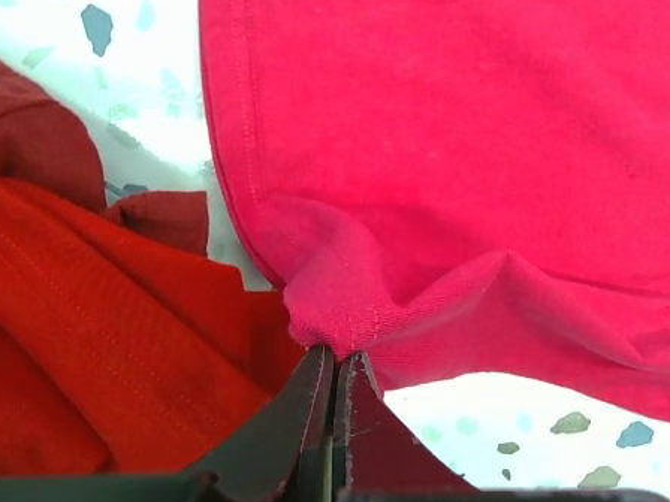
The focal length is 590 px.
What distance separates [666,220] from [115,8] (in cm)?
25.5

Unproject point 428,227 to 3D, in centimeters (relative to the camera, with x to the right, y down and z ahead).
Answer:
(4.0, -1.0, 25.0)

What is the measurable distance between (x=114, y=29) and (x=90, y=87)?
0.087 feet

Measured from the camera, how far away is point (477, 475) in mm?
260

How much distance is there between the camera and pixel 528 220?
0.822 ft

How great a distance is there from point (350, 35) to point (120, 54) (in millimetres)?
98

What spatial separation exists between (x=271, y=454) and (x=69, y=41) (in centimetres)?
23.1

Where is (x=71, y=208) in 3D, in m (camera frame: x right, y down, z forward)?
(-0.072, -0.012, 0.164)

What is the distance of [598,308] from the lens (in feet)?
0.797

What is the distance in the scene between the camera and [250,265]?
10.07 inches

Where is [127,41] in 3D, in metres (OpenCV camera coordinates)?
(-0.087, -0.089, 0.252)

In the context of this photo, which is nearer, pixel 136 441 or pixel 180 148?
pixel 136 441

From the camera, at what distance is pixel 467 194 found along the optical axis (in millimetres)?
250

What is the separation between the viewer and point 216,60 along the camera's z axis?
24.7 cm

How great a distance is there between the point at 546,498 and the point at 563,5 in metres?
0.261

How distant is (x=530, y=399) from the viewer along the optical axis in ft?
0.852

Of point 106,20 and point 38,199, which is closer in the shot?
point 38,199

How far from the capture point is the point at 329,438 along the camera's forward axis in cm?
9.0

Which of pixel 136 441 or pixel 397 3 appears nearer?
pixel 136 441

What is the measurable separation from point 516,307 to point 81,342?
16.3 cm

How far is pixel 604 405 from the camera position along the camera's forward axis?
26.0 cm
